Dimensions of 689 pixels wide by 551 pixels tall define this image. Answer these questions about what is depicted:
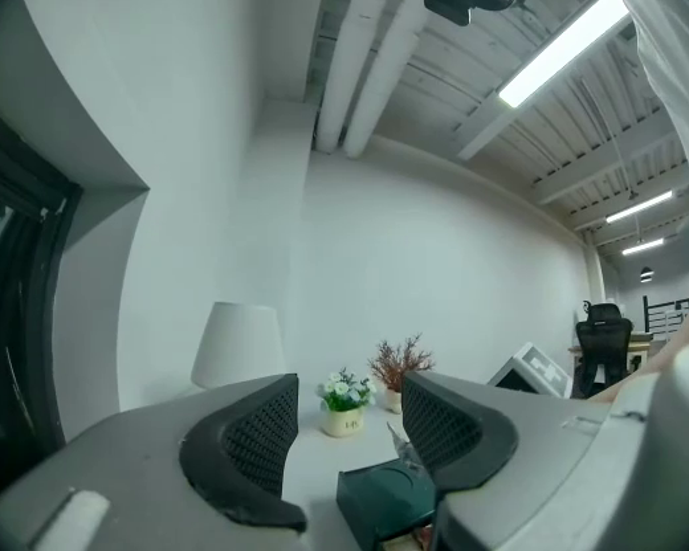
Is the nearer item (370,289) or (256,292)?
(256,292)

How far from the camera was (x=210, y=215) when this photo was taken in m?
0.74

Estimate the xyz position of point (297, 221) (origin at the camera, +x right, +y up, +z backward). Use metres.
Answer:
(-0.258, 0.294, -1.056)

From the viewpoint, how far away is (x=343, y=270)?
51.62 inches

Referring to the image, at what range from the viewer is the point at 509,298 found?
170.2cm

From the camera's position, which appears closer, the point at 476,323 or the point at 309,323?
the point at 309,323

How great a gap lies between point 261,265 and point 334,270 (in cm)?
48.4

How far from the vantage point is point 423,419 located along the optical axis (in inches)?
3.45

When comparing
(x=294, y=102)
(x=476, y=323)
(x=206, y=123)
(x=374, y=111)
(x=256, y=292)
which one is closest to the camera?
(x=206, y=123)

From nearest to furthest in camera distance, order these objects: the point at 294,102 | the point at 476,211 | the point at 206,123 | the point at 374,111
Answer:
the point at 206,123, the point at 374,111, the point at 294,102, the point at 476,211

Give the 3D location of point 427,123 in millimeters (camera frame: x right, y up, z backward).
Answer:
(833, 1518, -1620)

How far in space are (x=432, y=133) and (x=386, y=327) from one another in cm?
195.5

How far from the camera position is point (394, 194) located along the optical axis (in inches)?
59.70

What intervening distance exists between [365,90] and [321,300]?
4.418ft

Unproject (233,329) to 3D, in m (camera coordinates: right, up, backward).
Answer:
(-0.208, -0.103, -0.345)

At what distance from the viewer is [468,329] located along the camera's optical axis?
1504 millimetres

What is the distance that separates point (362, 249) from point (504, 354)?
5.682 feet

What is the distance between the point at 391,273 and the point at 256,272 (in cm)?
89.3

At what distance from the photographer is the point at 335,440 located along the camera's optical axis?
1.511 ft

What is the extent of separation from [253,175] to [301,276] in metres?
0.68

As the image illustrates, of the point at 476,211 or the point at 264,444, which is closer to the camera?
the point at 264,444

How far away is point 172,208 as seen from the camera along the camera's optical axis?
0.47 metres

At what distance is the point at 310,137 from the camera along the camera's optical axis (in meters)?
1.18
